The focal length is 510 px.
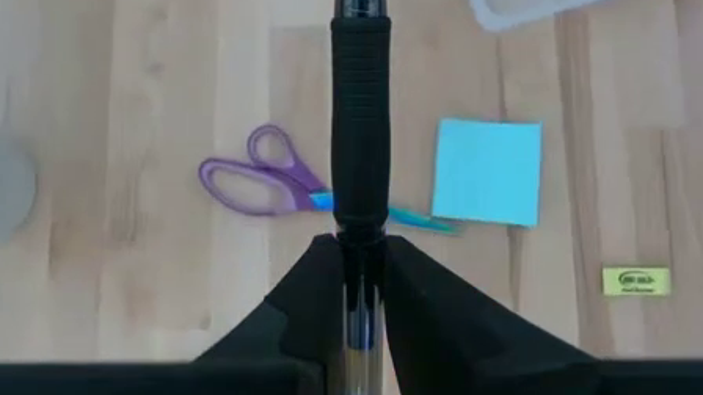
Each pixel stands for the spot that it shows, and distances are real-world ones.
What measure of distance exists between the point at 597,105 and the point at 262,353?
41.3 cm

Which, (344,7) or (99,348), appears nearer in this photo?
(344,7)

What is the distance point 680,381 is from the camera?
0.123ft

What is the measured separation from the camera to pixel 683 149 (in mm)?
403

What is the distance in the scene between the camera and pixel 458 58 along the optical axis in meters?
0.416

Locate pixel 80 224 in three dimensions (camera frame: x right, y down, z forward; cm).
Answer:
(-22.7, 2.3, 41.3)

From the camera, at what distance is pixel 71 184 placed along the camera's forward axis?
416mm

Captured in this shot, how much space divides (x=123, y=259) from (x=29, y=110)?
161 millimetres

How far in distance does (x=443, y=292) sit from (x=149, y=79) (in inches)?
16.09

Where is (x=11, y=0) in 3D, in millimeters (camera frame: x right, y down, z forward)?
(-313, -181, 436)

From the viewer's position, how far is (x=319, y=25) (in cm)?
42.3

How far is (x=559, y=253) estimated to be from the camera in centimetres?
39.8

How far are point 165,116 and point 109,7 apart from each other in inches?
4.66

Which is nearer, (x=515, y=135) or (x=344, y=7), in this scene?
(x=344, y=7)

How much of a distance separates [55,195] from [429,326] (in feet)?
1.416

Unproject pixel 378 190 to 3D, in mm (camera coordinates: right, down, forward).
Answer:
(5, -1, 98)

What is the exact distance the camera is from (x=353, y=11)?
3.53 inches

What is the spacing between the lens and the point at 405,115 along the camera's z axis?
0.413 m

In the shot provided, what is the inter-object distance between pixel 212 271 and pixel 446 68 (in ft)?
0.825

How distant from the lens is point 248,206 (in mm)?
409
